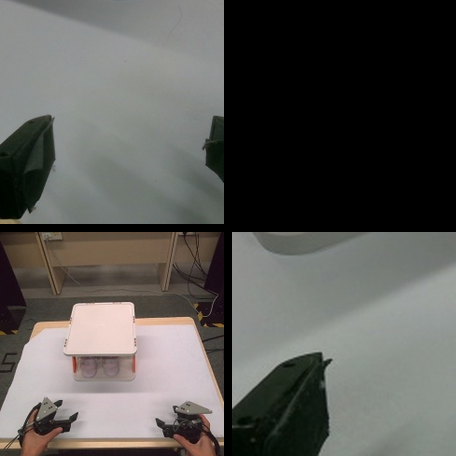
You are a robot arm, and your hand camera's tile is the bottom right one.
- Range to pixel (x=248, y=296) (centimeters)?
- 18 centimeters
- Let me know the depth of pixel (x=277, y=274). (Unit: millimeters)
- 189 millimeters
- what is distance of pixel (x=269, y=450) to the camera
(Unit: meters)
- 0.07 meters
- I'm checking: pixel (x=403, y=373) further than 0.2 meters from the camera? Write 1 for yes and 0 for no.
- 0
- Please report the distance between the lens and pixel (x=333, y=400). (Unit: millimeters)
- 139 millimeters
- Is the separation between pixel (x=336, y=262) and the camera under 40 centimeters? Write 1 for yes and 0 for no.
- 1
